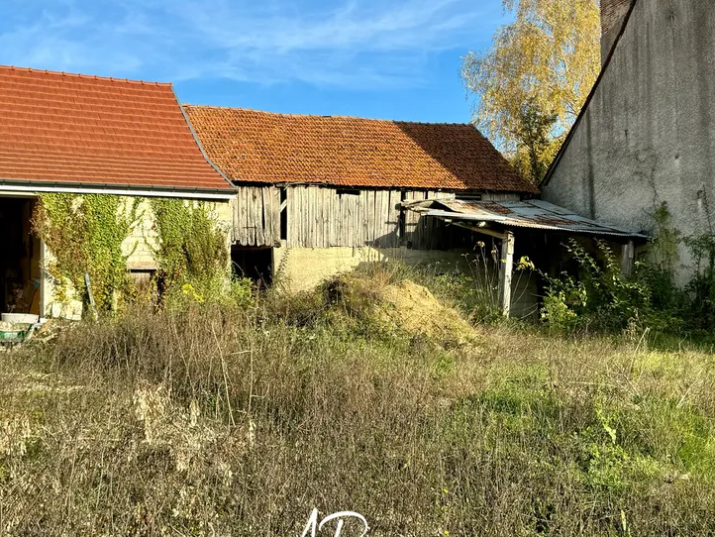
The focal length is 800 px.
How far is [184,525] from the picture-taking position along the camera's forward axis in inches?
180

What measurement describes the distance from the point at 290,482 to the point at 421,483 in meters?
0.91

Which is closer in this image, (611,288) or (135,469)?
(135,469)

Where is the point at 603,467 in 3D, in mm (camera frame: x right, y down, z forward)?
(1850, 1496, 6101)

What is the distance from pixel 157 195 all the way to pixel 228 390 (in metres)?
10.1

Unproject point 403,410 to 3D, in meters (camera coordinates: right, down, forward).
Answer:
(0.40, 1.23, 6.92)

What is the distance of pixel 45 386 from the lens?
761 cm

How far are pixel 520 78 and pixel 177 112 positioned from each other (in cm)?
1409

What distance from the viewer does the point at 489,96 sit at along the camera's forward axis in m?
29.2

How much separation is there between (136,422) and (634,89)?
16060 millimetres

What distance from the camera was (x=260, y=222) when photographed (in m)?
19.2

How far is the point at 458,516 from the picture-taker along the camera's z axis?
193 inches

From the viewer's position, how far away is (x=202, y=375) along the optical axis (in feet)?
25.9

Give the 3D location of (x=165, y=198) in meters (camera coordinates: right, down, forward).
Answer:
(-4.05, -1.47, 16.62)

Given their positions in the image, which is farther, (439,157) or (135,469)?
(439,157)

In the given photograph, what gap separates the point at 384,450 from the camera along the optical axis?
5.89m

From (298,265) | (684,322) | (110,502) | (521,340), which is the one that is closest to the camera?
(110,502)

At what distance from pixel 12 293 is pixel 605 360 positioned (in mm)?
13963

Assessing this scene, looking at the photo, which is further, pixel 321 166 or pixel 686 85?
pixel 321 166

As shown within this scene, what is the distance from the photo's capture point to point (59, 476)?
4733mm

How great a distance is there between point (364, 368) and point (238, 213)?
1154cm

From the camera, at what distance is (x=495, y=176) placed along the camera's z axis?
22249mm

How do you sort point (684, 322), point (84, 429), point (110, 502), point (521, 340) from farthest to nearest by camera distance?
1. point (684, 322)
2. point (521, 340)
3. point (84, 429)
4. point (110, 502)
